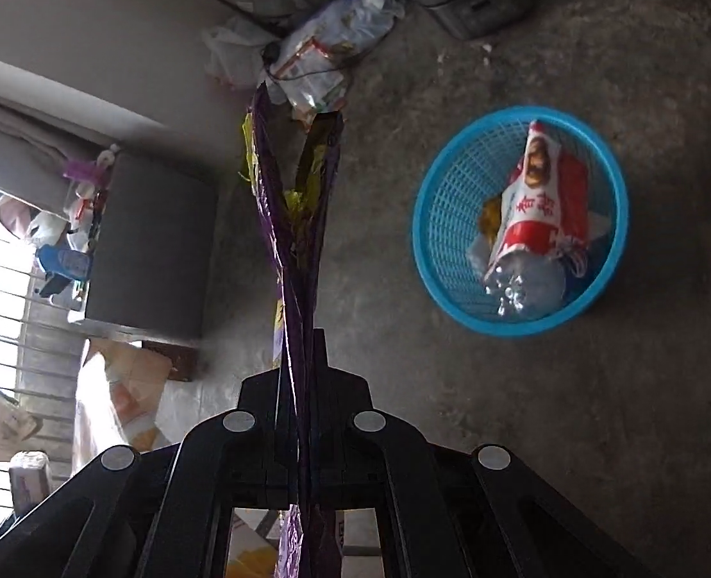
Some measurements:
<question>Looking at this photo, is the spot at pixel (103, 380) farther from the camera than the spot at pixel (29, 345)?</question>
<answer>nope</answer>
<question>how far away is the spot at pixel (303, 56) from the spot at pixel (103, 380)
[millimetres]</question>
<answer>~941 mm</answer>
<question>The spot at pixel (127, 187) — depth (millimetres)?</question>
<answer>~1071 mm</answer>
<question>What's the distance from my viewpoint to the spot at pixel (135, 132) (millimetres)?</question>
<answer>~1106 mm</answer>
